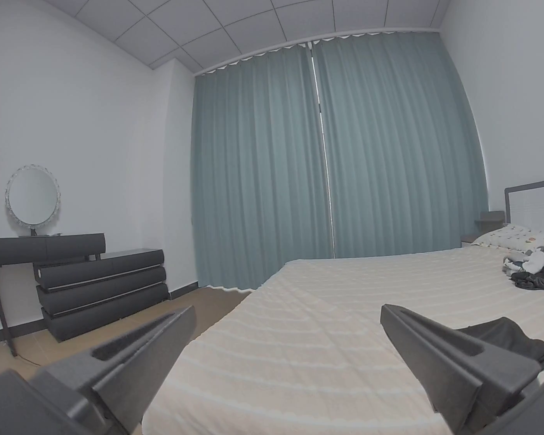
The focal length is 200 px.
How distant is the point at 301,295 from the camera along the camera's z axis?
2.819 ft

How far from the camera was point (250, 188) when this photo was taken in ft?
7.081

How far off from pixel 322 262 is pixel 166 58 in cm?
301.8

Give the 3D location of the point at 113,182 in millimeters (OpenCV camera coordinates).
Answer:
(-1649, -344, 1784)

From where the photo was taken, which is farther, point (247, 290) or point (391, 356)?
point (247, 290)

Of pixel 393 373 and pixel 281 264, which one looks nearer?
pixel 393 373

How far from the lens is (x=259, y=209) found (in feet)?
6.979

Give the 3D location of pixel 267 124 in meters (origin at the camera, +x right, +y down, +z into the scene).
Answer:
(-0.061, -1.026, 2.098)

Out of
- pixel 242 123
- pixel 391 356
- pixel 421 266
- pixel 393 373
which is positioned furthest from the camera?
pixel 242 123

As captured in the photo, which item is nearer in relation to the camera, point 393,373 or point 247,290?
point 393,373

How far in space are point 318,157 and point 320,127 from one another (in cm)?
32.5

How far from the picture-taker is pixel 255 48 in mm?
2054

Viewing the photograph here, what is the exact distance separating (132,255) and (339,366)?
192.0 cm

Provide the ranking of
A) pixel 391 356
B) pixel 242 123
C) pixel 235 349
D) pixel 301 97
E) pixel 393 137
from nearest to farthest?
pixel 391 356, pixel 235 349, pixel 393 137, pixel 301 97, pixel 242 123

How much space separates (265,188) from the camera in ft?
6.909

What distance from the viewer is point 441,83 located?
145.8 centimetres

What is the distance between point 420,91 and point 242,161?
6.912 feet

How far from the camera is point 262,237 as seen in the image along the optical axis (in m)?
2.124

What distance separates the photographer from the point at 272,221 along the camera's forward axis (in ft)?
6.848

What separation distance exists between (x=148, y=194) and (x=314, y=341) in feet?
7.328

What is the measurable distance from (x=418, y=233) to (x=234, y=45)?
296.6cm

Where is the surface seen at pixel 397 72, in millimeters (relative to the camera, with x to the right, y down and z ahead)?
(1345, -1581, 1627)

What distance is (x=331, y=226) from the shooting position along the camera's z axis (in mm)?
1899
